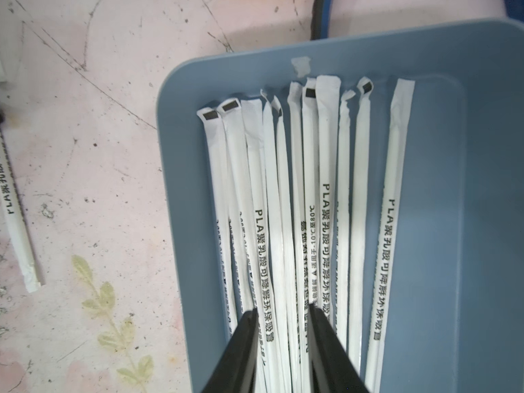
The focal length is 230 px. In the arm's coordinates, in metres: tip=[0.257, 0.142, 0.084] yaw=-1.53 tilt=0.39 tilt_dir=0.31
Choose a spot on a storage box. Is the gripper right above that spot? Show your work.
Storage box: pixel (486, 205)
Going straight down, the gripper lands at: (291, 263)
Gap right in the picture ≈ 0.114 m
Gap up in the picture ≈ 0.042 m
Picture right, in the arm's axes = (cos(yaw), sin(yaw)) = (cos(-1.53), sin(-1.53)) = (0.041, -0.999)
Picture up, in the arm's axes = (-sin(yaw), cos(yaw)) = (0.999, 0.041)
Move = gap right × picture right + gap up × picture up = 0.114 × (0.041, -0.999) + 0.042 × (0.999, 0.041) = (0.047, -0.112) m
New position = tip + move = (0.257, 0.142) + (0.047, -0.112) = (0.304, 0.030) m
Length of the move = √(0.047² + (-0.112)²) = 0.121 m
Lined up (within 0.02 m)? 0.121 ≥ 0.02, so no
